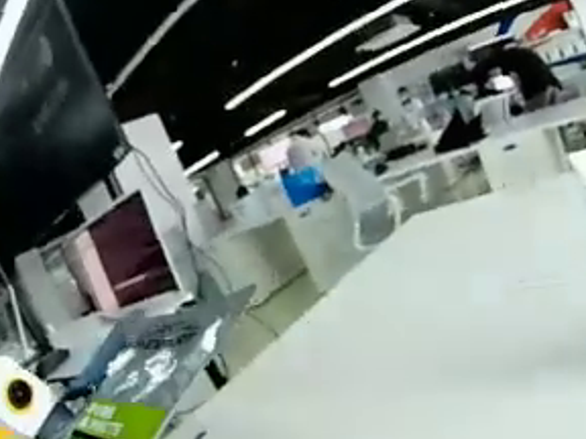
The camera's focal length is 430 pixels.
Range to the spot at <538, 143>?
Estimated at 82 inches.
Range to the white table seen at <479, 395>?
Estimated at 14 inches.
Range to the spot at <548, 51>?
Estimated at 183 inches.
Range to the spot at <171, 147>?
Estimated at 198 inches.
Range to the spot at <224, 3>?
Estimated at 135 inches.
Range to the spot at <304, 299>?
Estimated at 131 inches.
